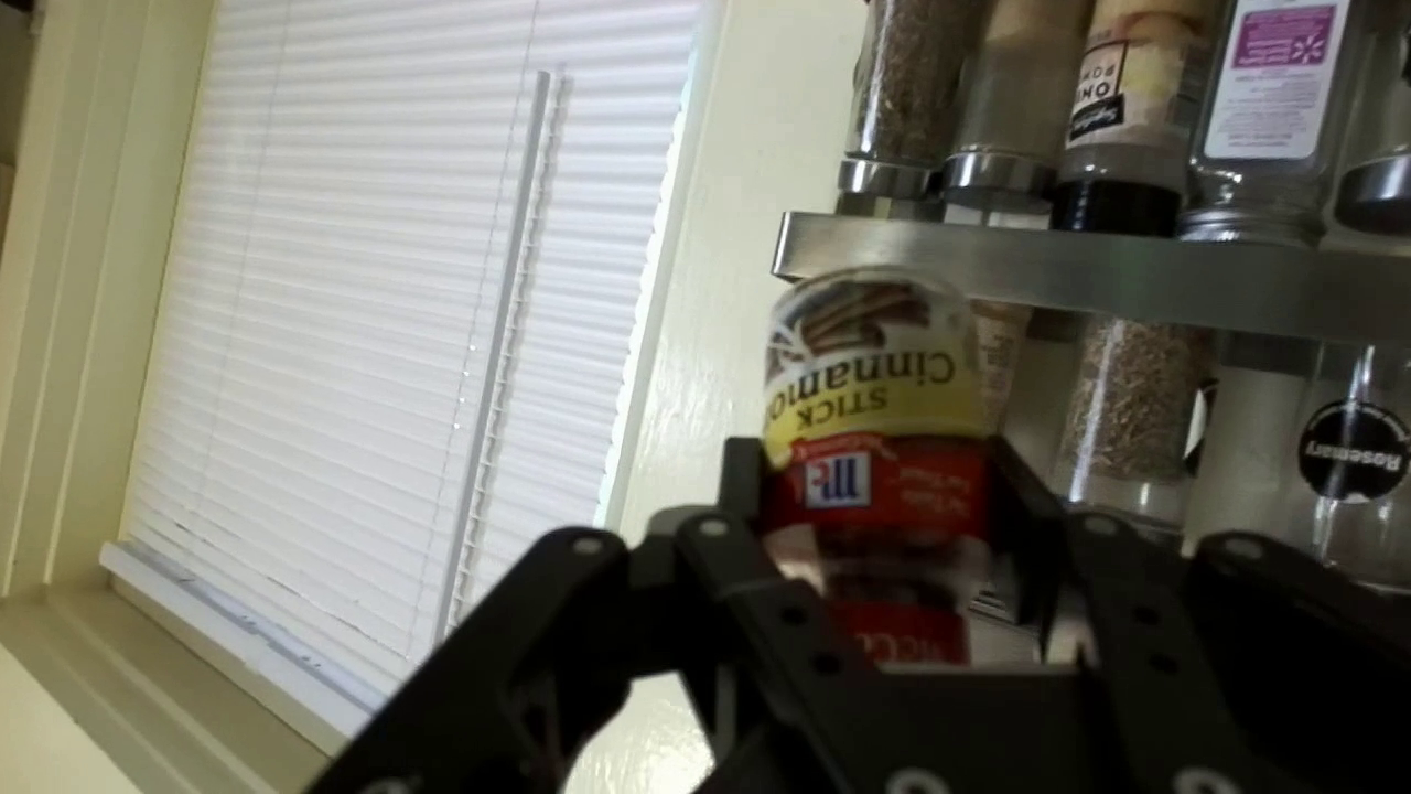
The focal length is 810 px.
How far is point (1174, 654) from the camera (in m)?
0.090
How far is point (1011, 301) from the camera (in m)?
0.256
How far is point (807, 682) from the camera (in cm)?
8.4
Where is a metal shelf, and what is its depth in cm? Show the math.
Position in the image: (1103, 275)
Endpoints: (1091, 313), (1097, 235)
Size in pixels = √((1097 − 1091)² + (313 − 235)²) = 78 px
Real size ≈ 2.4 cm
Depth = focal length × real size ÷ size in pixels = 810 × 2.4 ÷ 78 = 24.9 cm
